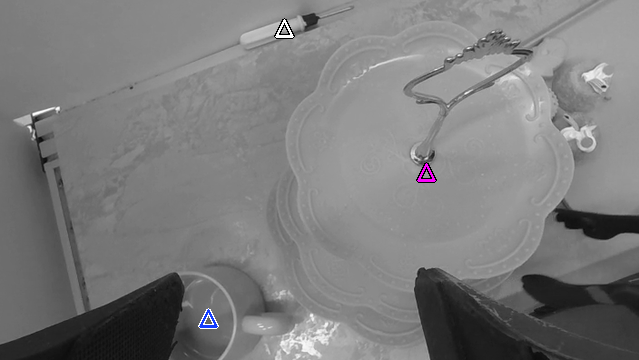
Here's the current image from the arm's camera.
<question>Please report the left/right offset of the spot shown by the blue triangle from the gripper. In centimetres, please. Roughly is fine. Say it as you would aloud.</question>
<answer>twelve centimetres to the left</answer>
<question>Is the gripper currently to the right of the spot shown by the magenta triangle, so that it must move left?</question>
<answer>no</answer>
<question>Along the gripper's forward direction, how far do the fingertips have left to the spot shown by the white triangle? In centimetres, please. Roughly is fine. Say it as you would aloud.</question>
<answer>forty-one centimetres</answer>
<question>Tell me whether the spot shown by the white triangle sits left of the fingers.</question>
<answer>yes</answer>
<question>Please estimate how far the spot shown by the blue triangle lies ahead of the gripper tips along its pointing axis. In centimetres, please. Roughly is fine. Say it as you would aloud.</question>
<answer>eleven centimetres</answer>
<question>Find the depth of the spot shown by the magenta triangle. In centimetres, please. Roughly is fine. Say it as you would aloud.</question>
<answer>twenty-three centimetres</answer>
